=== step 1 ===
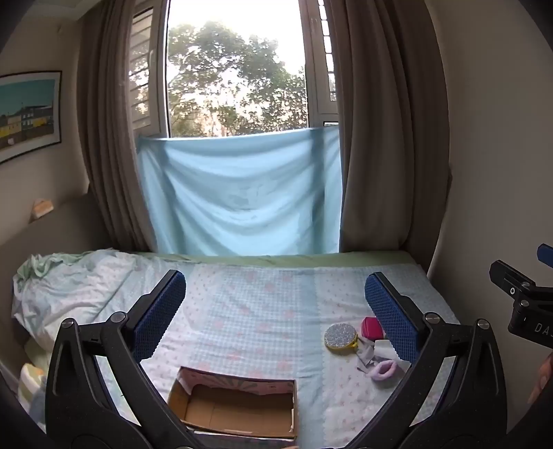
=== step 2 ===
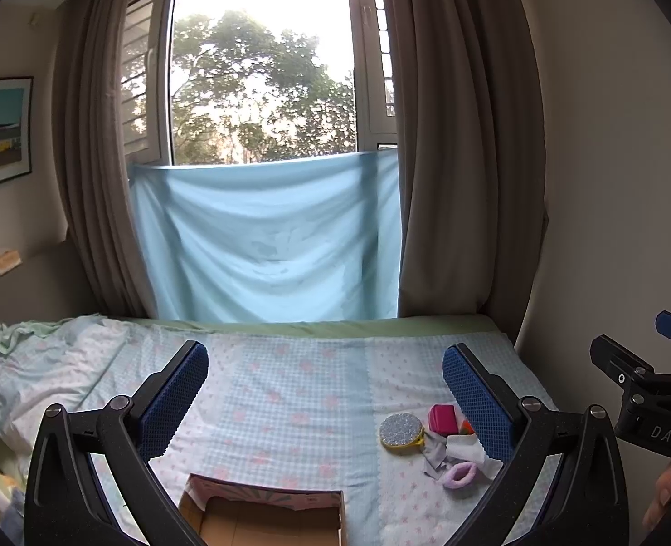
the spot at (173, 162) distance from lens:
106 cm
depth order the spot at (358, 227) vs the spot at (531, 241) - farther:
The spot at (358, 227)
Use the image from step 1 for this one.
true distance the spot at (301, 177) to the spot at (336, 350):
86 cm
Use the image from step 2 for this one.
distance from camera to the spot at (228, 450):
56 cm
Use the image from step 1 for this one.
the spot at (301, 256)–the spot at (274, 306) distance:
35 cm
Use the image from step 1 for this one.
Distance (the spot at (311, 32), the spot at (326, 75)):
30 cm
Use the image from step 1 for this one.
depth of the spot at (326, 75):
91 cm
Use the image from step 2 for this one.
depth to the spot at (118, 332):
88 cm
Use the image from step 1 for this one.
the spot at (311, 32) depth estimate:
80 cm
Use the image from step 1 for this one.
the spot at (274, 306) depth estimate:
78 cm
